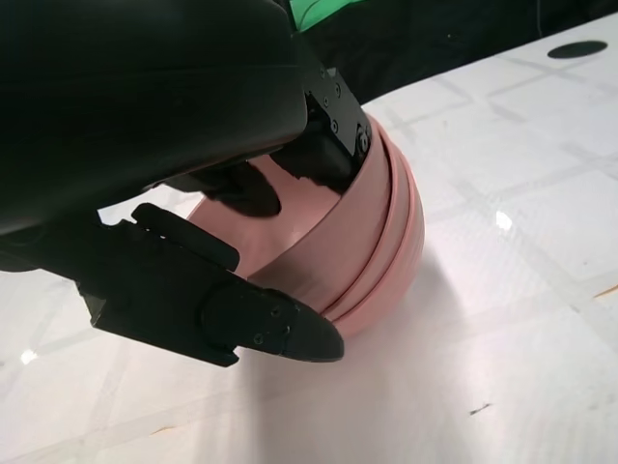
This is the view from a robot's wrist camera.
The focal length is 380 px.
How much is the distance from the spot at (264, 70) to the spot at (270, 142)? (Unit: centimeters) Estimated: 1.4 centimeters.
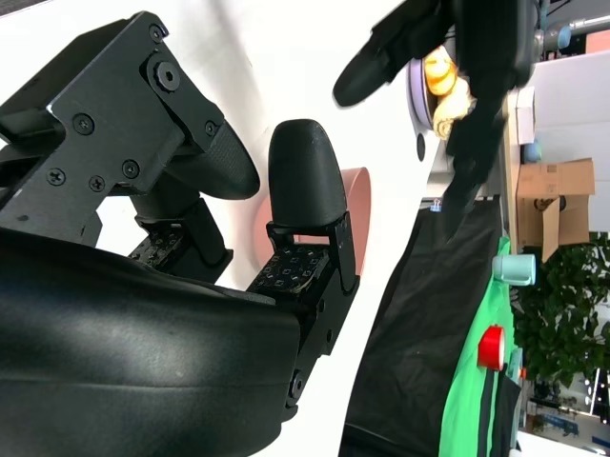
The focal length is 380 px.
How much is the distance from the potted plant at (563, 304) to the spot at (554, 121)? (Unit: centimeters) Estimated: 206.8 centimeters.
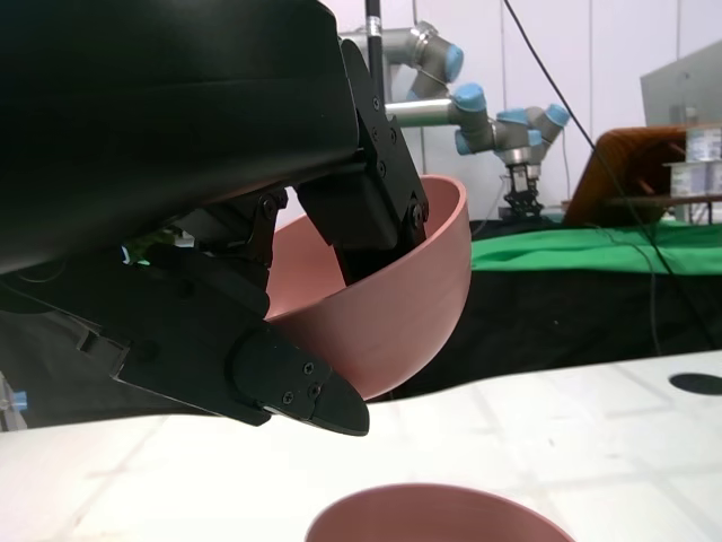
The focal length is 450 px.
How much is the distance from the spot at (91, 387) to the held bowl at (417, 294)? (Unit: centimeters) Estimated: 79.2 centimeters.
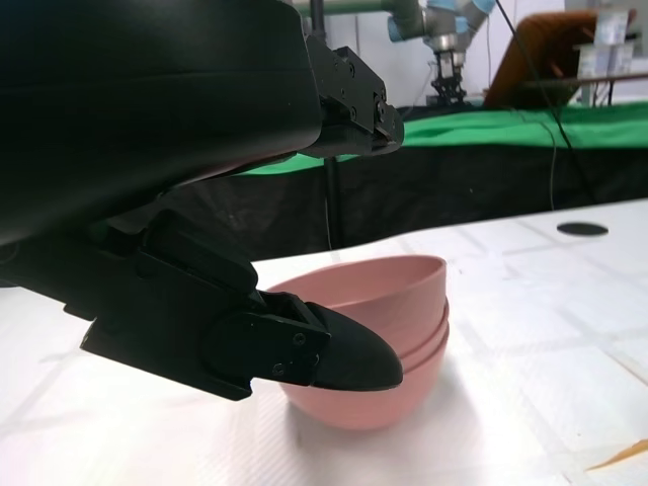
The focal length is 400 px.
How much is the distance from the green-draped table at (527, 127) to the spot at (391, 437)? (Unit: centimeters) Estimated: 71.0 centimeters.
